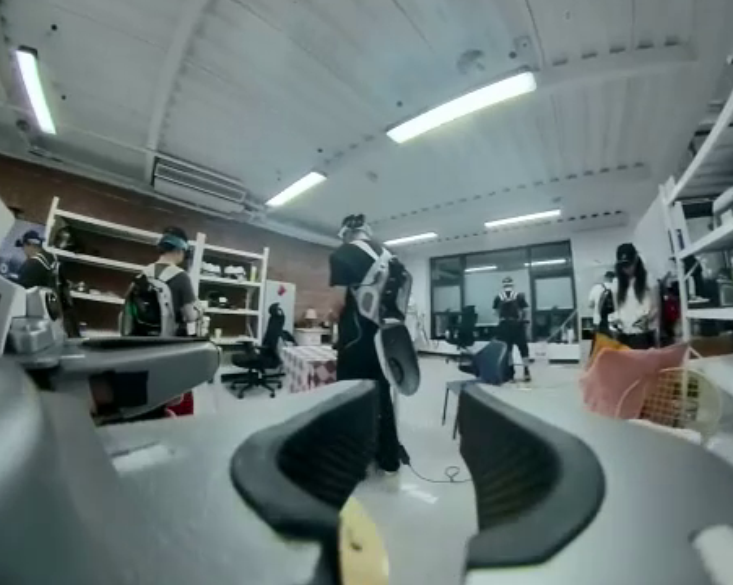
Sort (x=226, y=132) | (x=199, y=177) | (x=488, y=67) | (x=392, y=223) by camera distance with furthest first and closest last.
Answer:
(x=392, y=223), (x=199, y=177), (x=226, y=132), (x=488, y=67)

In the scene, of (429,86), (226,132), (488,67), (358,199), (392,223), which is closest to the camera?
(488,67)

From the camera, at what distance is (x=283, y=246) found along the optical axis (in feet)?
14.18

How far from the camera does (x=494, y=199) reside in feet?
10.13

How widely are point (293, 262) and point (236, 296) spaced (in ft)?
4.11

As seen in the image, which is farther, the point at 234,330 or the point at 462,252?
the point at 462,252

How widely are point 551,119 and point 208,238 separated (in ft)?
14.98

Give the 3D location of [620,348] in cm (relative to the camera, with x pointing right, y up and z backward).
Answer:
(131.9, -35.8, -87.0)

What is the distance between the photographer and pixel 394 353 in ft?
4.74

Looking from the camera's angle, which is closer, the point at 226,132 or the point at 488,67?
the point at 488,67

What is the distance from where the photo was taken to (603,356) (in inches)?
36.86

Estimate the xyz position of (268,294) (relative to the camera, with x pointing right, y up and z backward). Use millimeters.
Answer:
(-1471, -54, -3678)

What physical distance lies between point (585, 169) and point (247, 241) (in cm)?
504.2

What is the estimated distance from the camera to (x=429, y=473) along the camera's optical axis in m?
1.40

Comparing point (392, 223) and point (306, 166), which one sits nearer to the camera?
point (306, 166)

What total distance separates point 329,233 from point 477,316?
3493mm

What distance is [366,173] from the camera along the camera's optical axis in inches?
112.80

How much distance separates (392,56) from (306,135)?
48.95 inches

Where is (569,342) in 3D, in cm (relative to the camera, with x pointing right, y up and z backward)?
(367.0, -104.7, -352.7)

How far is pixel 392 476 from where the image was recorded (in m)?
1.42

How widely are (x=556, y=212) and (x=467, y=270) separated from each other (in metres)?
2.41

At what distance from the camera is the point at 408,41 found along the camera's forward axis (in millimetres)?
1091

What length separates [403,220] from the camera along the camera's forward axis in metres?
4.26
